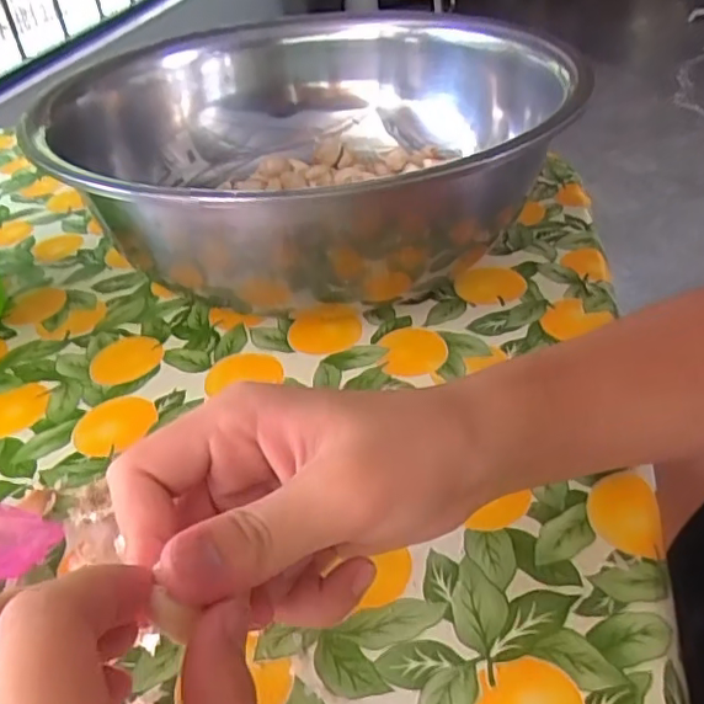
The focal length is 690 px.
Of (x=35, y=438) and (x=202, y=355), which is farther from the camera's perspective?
(x=202, y=355)

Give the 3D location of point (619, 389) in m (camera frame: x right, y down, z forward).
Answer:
(0.117, 0.016, 0.302)

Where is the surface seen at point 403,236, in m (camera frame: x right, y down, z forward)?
(0.032, -0.072, 0.429)

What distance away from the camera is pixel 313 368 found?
429 mm

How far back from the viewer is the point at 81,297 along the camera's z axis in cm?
50.9

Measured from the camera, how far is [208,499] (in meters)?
0.247

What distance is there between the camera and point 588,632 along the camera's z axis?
0.281 m

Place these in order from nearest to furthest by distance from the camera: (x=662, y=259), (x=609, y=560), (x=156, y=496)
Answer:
(x=156, y=496) → (x=609, y=560) → (x=662, y=259)

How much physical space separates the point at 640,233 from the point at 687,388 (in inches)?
65.57

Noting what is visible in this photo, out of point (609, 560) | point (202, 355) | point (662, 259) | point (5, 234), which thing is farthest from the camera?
point (662, 259)

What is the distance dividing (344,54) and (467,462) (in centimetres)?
50.1

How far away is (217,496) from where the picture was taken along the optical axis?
245mm

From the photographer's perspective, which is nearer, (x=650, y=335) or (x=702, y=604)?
(x=650, y=335)

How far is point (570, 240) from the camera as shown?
1.708ft

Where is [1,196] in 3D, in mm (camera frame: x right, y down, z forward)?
(-338, -150, 660)

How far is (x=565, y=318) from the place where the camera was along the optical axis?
1.472 ft

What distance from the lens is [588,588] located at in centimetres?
29.4

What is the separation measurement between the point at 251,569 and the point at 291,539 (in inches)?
0.58

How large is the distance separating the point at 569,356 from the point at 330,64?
0.456 meters

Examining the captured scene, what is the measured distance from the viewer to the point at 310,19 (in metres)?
0.613

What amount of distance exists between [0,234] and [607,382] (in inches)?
20.61

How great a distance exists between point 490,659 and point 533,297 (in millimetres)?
258

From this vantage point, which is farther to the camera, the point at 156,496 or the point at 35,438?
the point at 35,438
